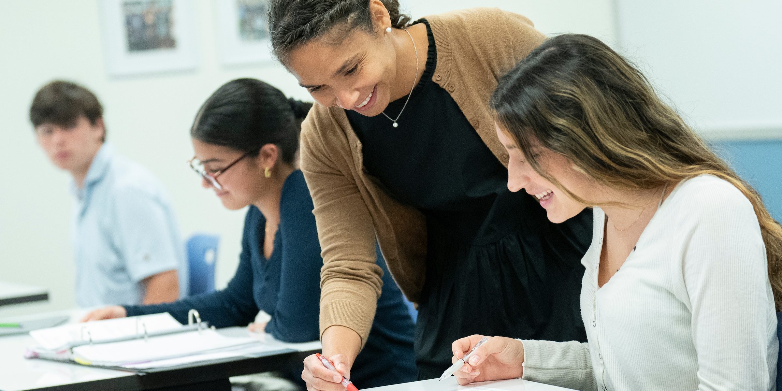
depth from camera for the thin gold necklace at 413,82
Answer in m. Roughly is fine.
1.8 m
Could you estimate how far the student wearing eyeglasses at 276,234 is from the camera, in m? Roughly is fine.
2.2 m
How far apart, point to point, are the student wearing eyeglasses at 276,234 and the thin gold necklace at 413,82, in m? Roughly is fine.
0.5 m
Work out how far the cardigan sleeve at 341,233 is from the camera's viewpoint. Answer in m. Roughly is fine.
1.8 m
